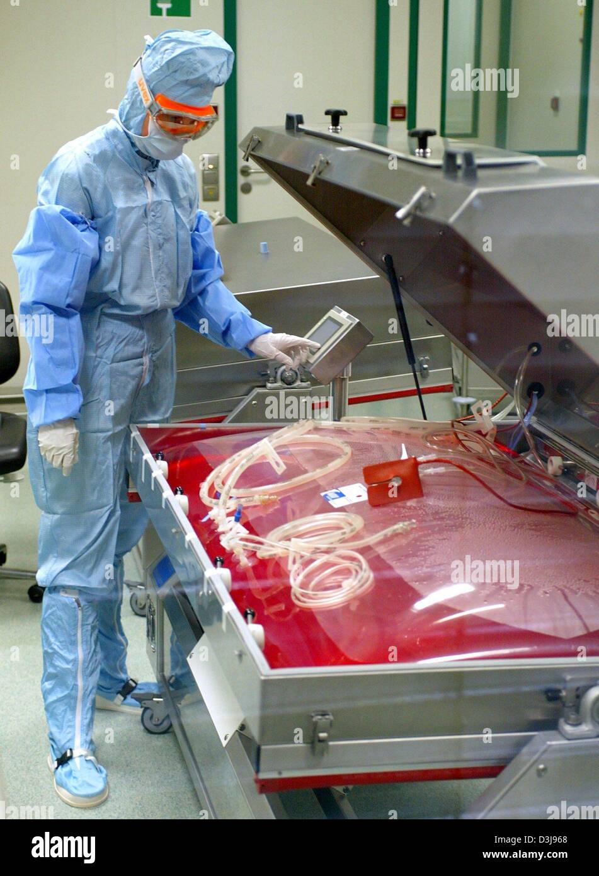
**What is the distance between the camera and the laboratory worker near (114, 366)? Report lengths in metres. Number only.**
3.31

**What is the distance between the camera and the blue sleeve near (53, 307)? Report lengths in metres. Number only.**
3.14

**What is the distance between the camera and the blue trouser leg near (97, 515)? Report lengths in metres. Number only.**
3.34

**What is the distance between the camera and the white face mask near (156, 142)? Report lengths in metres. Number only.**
3.17

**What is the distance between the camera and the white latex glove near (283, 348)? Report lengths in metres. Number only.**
3.49

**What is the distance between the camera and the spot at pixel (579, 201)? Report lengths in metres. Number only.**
2.31

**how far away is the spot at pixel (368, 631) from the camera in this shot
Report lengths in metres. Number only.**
2.49

